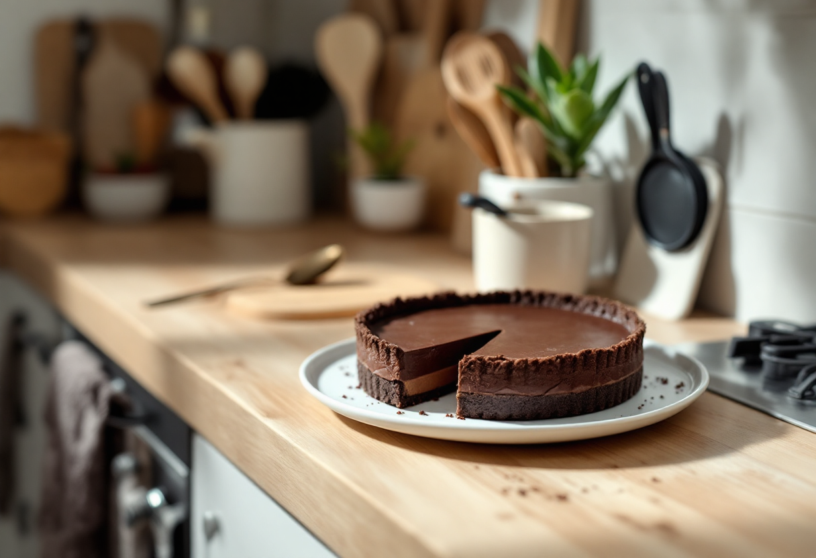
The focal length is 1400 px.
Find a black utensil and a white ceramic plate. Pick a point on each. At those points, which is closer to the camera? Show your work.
Black utensil: at (667, 176), depth ≈ 124.9 cm
White ceramic plate: at (434, 423), depth ≈ 90.8 cm
Compare the depths: 90.8 < 124.9
Closer to the camera: white ceramic plate
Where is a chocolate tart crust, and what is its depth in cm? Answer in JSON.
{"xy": [517, 371], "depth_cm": 91.8}
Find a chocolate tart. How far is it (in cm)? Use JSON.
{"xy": [502, 353], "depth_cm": 95.0}
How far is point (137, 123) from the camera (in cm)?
180.6
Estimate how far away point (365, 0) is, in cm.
175.8
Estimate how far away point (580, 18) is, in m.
1.409
